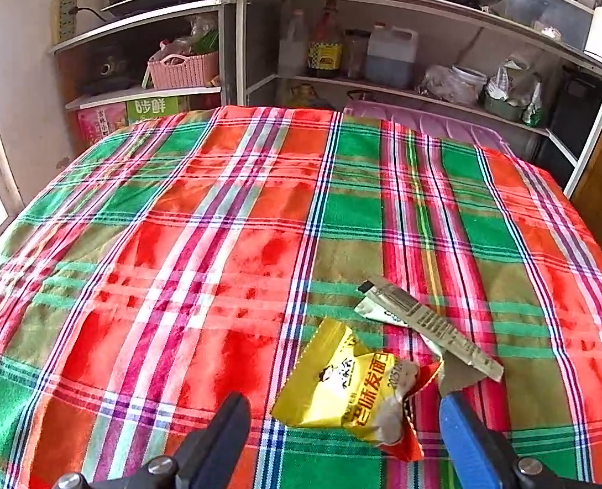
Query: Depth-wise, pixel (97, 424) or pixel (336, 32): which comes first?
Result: pixel (97, 424)
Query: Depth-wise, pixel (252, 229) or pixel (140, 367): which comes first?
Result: pixel (140, 367)
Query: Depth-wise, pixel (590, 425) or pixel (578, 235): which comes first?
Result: pixel (590, 425)
